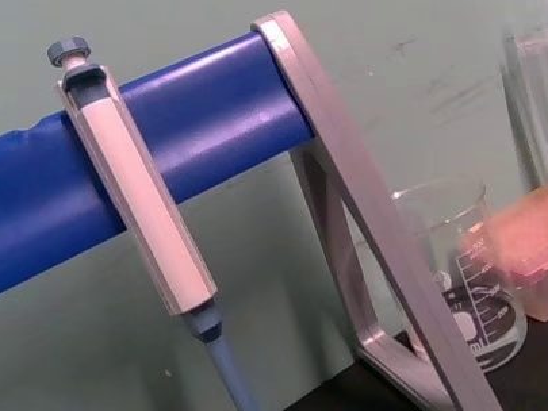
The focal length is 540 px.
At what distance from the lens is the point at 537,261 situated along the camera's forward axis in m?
0.387

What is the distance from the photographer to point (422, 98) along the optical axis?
0.484 m

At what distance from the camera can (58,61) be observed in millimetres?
263

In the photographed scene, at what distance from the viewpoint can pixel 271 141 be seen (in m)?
0.291

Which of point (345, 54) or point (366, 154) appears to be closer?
point (366, 154)

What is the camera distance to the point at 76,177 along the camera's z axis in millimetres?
273

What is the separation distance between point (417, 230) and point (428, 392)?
0.376 feet

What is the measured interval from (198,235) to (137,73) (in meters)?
0.138

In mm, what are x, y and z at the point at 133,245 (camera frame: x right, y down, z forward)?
(-108, 30, 427)

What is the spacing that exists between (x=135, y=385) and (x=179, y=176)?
0.241m

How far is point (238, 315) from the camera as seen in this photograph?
0.465 meters

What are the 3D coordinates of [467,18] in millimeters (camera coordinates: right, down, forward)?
(187, -181, 489)

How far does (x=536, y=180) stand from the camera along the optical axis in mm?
528

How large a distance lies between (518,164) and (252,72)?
0.350m

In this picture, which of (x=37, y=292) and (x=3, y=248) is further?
(x=37, y=292)

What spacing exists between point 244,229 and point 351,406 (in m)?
0.166

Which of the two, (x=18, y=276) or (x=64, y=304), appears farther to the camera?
(x=64, y=304)

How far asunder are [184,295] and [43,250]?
74 millimetres

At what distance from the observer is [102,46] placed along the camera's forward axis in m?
0.408

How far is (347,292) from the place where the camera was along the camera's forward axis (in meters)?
0.438

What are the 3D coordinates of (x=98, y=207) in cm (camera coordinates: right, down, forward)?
(-8.7, 0.0, 27.5)
